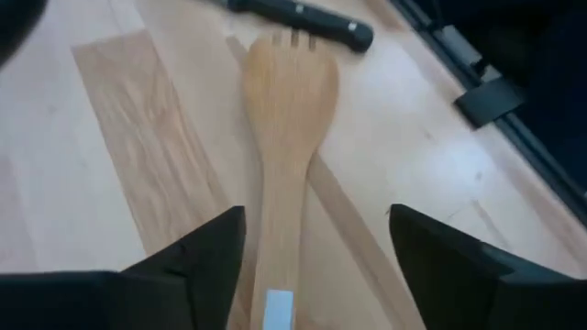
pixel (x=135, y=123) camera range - 17.2 centimetres
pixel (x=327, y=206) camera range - 16.8 centimetres
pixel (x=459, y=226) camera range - 17.5 centimetres
